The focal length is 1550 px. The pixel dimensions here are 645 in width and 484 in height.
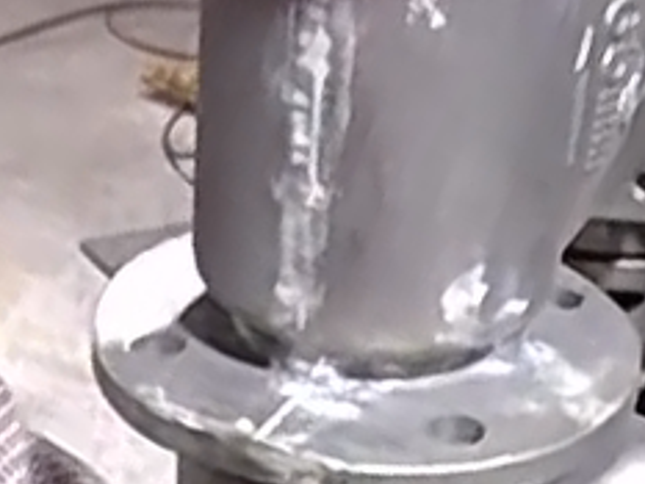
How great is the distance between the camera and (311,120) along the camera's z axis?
17.19 inches

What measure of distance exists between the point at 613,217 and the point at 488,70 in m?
0.157

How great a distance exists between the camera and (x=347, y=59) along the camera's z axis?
424mm

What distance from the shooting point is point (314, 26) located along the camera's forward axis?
424mm

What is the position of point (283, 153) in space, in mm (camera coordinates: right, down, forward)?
(-11, -25, 441)

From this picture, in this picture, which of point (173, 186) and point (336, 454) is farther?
point (173, 186)

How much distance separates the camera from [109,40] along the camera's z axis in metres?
2.057

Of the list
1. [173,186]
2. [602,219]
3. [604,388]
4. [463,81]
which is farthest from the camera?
[173,186]

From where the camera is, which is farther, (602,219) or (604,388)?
(602,219)

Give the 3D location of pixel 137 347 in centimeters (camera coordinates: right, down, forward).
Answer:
(-5.9, 3.4, 50.4)

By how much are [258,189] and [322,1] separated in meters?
0.062

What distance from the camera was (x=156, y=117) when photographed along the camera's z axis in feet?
5.929

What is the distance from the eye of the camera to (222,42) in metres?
0.449

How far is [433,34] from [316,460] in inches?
4.99

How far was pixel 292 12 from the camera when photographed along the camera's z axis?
42.7 cm

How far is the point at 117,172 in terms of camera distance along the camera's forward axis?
1.689 metres

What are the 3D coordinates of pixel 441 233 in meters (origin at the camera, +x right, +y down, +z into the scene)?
(0.034, -0.002, 0.447)

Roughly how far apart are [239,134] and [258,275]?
0.145 feet

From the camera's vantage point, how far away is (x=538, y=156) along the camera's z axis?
458 mm

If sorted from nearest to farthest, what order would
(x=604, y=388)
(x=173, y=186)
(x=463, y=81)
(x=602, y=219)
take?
1. (x=463, y=81)
2. (x=604, y=388)
3. (x=602, y=219)
4. (x=173, y=186)

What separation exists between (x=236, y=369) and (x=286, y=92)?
0.100 m

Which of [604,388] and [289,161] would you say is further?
[604,388]

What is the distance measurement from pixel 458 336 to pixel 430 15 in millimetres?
102
